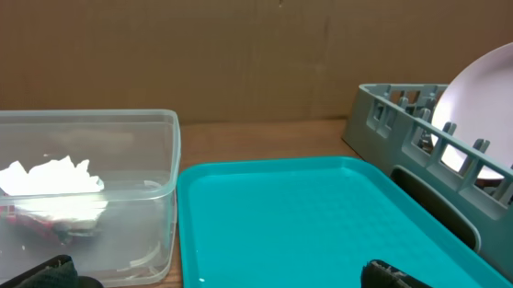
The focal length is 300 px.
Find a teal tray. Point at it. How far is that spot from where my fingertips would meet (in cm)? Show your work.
Where the fingertips would meet: at (218, 272), depth ~ 9.5 cm
Teal tray: at (293, 240), depth ~ 33.6 cm
Forward = object depth - fingertip depth = 33.6 - 9.5 = 24.1 cm
Right of the fingertips ~ 8.2 cm
Down from the fingertips ~ 5.0 cm
Straight-line distance = sqrt(forward**2 + right**2 + down**2) = sqrt(24.1**2 + 8.2**2 + 5.0**2) = 25.9 cm
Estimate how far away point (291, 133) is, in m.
0.589
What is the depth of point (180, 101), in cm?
59.1
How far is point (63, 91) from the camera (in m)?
0.549
